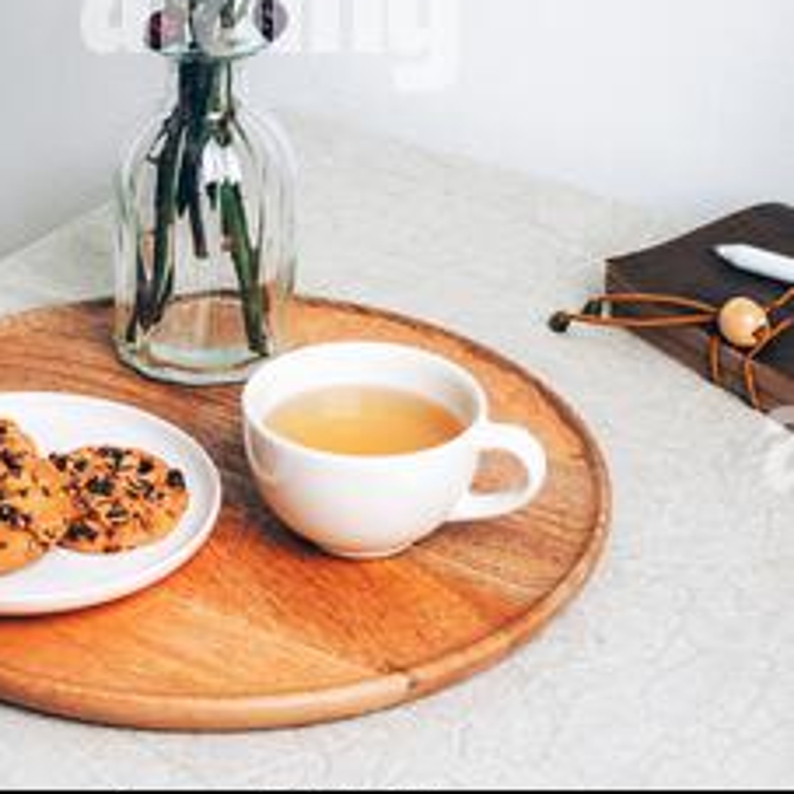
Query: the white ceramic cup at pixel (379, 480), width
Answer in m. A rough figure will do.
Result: 0.09
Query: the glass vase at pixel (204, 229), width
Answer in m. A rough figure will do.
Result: 0.08
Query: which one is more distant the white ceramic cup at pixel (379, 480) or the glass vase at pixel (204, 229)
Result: glass vase
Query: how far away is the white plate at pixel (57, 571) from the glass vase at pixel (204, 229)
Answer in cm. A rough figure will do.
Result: 24
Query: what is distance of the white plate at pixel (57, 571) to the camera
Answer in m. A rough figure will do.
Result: 1.13
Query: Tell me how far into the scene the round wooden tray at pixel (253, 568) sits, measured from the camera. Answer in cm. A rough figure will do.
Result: 115
